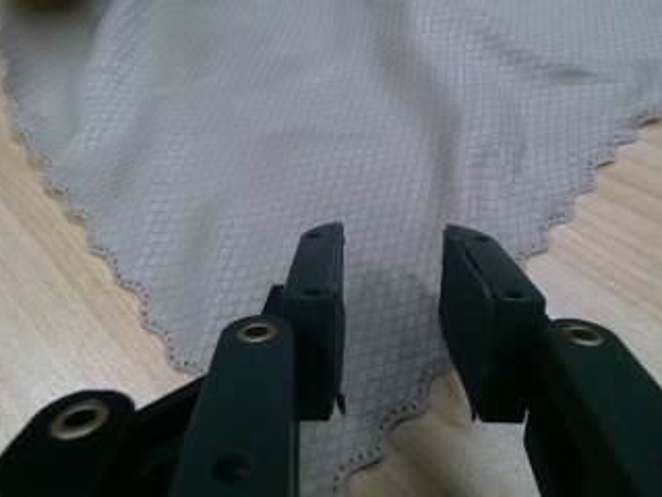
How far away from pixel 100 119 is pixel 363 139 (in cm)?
8.6

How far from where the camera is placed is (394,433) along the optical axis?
97 millimetres

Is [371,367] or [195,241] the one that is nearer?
[371,367]

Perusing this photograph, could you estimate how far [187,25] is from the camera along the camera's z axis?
174 mm

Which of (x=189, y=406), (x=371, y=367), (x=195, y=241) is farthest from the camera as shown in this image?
(x=195, y=241)

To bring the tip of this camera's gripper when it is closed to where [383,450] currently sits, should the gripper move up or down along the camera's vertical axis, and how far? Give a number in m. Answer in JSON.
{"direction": "down", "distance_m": 0.037}

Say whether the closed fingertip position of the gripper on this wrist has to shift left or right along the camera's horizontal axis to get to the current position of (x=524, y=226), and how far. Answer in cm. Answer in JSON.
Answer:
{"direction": "right", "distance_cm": 3.8}

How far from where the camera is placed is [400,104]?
0.15 metres

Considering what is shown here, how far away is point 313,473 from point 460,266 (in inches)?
2.08

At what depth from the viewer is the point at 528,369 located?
0.227ft

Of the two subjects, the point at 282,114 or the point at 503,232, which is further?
the point at 282,114

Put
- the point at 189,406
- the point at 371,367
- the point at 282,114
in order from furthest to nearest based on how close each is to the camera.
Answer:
the point at 282,114 → the point at 371,367 → the point at 189,406

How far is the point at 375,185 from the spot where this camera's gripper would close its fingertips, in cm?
3.2

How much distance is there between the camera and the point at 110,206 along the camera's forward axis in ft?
0.43

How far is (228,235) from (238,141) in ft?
0.11

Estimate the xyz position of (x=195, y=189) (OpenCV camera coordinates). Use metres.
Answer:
(-0.039, -0.017, 0.134)

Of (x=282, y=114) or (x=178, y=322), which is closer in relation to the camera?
(x=178, y=322)

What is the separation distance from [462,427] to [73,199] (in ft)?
0.40

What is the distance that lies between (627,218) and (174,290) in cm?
12.4

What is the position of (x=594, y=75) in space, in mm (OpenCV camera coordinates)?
(92, -60, 150)

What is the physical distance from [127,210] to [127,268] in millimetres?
19

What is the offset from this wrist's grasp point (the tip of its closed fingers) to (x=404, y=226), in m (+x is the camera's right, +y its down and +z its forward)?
(0.005, -0.012, 0.012)

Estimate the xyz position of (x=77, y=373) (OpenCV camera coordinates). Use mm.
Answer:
(-59, 29, 108)

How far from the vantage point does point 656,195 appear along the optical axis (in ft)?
0.41

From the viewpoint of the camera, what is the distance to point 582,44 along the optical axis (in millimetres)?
160

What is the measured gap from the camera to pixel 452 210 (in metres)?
0.12

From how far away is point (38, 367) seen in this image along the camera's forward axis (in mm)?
110
